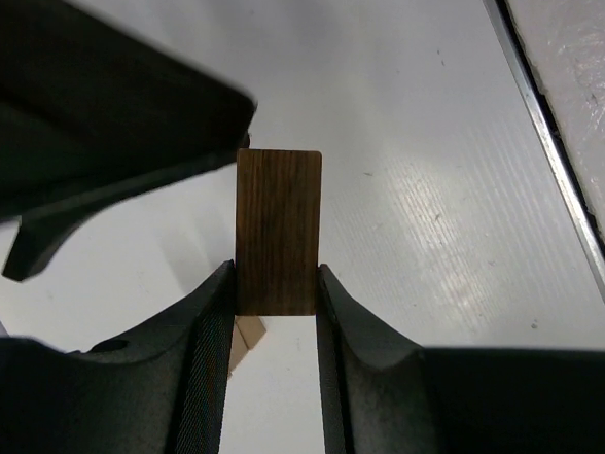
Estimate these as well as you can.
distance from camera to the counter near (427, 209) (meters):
0.294
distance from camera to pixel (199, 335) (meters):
0.087
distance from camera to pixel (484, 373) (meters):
0.033
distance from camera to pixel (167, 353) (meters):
0.068
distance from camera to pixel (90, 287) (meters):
0.480
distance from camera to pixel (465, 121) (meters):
0.265
